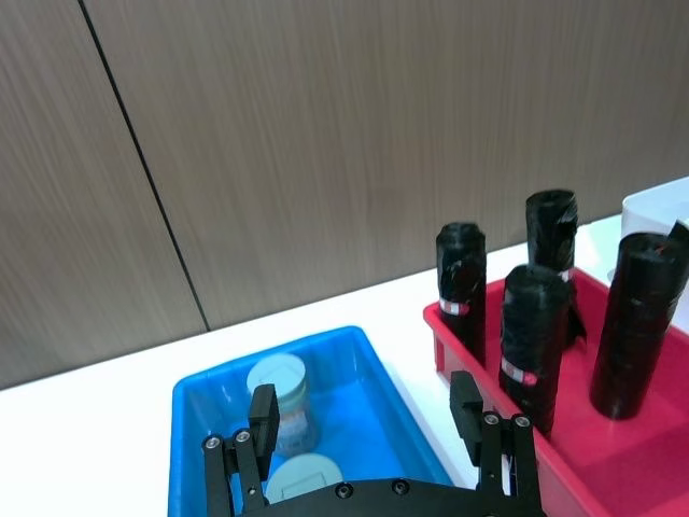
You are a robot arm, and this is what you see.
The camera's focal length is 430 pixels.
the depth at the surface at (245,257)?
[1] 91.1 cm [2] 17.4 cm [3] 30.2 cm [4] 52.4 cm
4

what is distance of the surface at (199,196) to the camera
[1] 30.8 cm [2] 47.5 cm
2

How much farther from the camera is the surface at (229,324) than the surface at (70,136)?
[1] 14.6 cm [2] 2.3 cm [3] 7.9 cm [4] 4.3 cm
1

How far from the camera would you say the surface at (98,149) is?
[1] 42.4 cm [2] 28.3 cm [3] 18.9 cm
1

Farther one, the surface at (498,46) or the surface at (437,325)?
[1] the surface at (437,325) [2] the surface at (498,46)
2

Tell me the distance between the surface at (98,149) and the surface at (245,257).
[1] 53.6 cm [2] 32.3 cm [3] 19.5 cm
3

